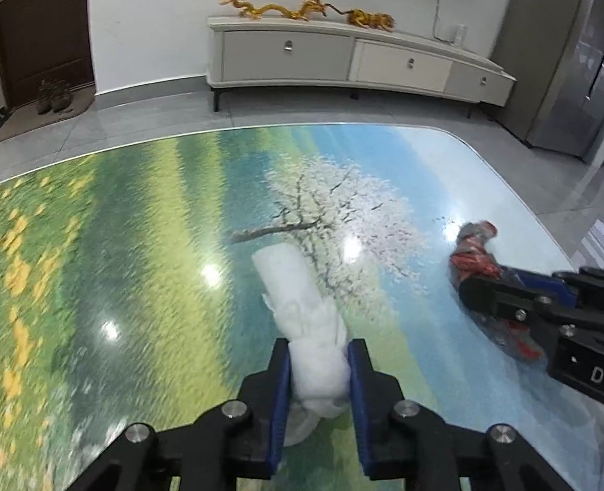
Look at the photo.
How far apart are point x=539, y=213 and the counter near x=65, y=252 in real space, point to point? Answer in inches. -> 60.1 in
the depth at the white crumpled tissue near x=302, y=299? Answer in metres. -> 0.125 m
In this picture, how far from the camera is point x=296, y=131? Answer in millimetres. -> 269 mm
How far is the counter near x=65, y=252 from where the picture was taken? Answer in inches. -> 6.2 in
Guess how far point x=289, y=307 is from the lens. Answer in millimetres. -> 124 mm
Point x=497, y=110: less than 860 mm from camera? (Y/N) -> N
